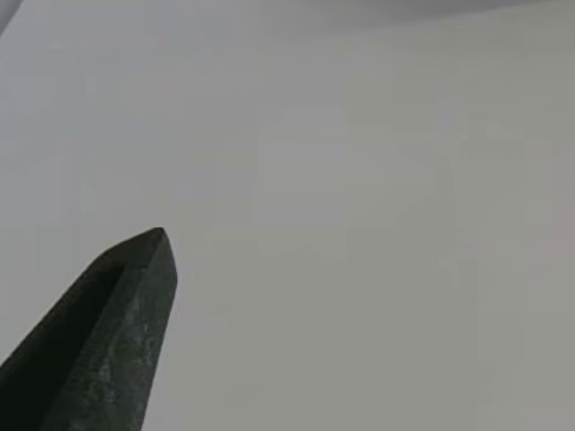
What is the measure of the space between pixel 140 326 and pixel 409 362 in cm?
17.9

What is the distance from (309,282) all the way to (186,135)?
0.128m

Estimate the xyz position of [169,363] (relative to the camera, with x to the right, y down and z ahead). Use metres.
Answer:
(-0.038, 0.051, 0.310)

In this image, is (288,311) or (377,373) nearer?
(377,373)

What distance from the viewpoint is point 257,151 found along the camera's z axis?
15.62 inches

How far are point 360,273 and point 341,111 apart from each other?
11.0 cm

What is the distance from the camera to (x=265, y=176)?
38.0 cm

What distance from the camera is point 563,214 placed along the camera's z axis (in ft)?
1.027

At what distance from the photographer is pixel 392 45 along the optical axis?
0.437 meters

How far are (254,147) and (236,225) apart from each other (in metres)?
0.052

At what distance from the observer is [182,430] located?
0.284m

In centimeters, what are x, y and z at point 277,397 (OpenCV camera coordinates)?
(-0.2, 5.8, 28.4)

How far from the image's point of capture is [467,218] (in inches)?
12.79

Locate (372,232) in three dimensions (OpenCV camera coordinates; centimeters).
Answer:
(3.3, 0.6, 33.4)

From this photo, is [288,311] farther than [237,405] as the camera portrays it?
Yes

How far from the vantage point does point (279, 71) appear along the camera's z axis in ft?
1.464

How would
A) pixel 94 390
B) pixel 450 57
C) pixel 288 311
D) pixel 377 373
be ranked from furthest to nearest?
pixel 450 57 > pixel 288 311 > pixel 377 373 > pixel 94 390

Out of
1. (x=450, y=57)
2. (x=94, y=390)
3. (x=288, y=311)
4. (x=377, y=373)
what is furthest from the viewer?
(x=450, y=57)

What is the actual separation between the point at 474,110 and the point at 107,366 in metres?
0.301

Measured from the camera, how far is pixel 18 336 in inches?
13.48

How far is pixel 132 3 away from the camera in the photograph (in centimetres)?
55.6

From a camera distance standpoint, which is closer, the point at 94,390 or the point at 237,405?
the point at 94,390

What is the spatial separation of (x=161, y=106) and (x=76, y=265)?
0.111 m
